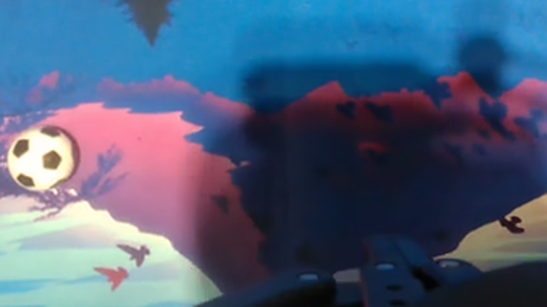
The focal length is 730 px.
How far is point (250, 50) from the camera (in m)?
0.42
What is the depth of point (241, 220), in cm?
43.7
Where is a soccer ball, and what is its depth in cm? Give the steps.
Location: (44, 149)
Opposite edges: (7, 158), (78, 158)
Size in pixels = 78 - 7 = 71 px
Physical size ≈ 3.7 cm
Distance from the camera = focal length * physical size / size in pixels = 730 * 3.7 / 71 = 38.0 cm
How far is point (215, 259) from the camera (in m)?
0.44
